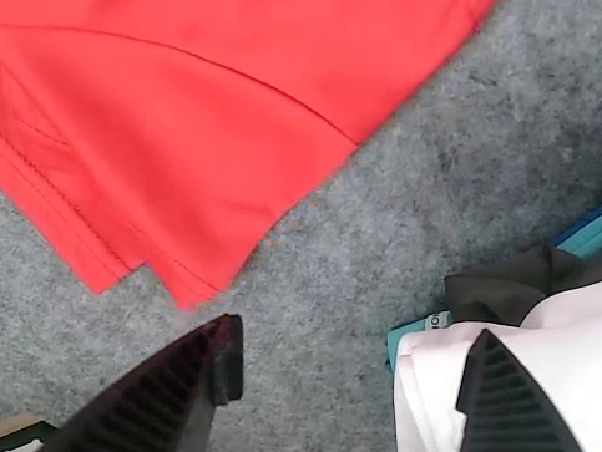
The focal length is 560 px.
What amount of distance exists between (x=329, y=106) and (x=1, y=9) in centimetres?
12.2

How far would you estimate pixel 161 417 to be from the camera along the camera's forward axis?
97mm

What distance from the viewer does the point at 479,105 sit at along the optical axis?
0.22m

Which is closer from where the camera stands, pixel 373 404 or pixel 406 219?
pixel 406 219

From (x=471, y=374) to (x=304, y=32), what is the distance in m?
0.14

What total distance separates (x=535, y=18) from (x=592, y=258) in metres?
0.09

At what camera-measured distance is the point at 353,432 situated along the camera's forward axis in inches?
10.54

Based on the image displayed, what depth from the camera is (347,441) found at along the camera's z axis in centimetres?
26.9

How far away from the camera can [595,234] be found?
0.719 feet

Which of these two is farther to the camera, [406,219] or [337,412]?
[337,412]

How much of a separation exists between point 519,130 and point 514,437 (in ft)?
0.53

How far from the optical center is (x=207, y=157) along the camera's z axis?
0.721 ft

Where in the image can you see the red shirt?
(185,91)

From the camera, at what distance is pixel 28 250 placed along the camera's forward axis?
22.7cm

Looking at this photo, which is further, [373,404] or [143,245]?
[373,404]

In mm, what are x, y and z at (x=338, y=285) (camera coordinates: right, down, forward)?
(16, 26, 242)

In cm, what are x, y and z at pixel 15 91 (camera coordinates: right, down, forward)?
(-10.6, -5.0, 20.7)

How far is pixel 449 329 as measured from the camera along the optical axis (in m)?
0.20
